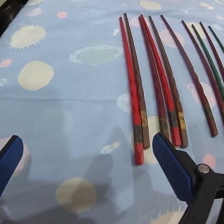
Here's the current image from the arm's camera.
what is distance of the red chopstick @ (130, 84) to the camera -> 192 mm
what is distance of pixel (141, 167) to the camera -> 151 mm
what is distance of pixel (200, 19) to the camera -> 290 mm
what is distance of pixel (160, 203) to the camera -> 135 mm
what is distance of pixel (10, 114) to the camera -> 161 mm
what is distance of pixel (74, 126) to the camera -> 164 mm
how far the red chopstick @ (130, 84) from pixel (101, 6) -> 193 mm
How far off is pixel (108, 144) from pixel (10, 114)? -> 113 mm
